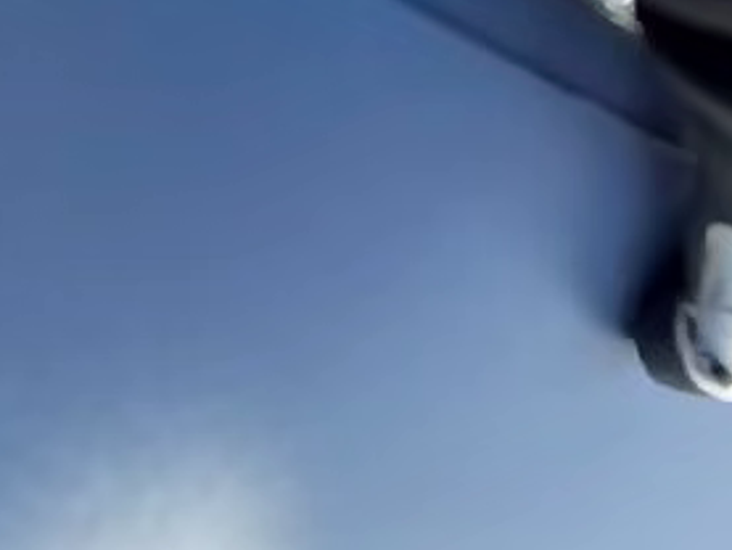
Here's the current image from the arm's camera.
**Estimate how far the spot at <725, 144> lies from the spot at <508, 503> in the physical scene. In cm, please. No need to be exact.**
about 6 cm

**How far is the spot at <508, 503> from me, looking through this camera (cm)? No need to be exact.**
about 10 cm

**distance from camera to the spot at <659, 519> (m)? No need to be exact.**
about 0.13 m

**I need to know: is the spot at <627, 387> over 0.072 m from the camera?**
yes

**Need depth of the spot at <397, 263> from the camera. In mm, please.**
about 69 mm

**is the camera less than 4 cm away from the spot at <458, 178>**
no

